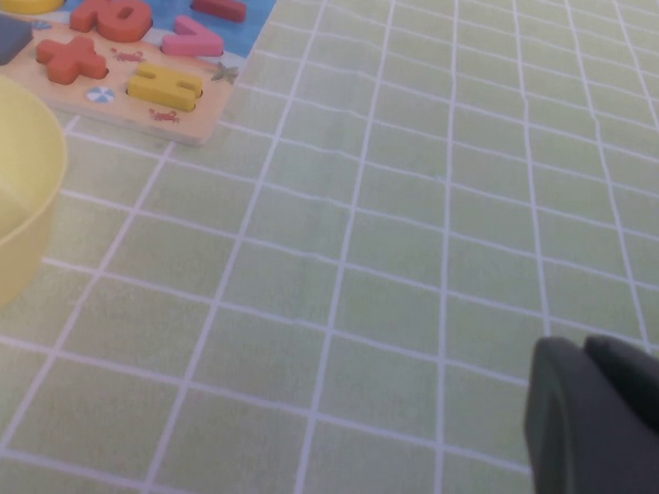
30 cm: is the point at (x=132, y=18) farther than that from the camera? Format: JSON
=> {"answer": true}
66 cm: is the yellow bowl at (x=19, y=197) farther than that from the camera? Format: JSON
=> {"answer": false}
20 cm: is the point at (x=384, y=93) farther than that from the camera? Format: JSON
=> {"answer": true}
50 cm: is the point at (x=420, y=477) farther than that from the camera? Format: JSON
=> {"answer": false}
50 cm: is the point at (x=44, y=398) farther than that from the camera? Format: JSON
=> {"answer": false}
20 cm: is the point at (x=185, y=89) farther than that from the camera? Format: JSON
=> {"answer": true}
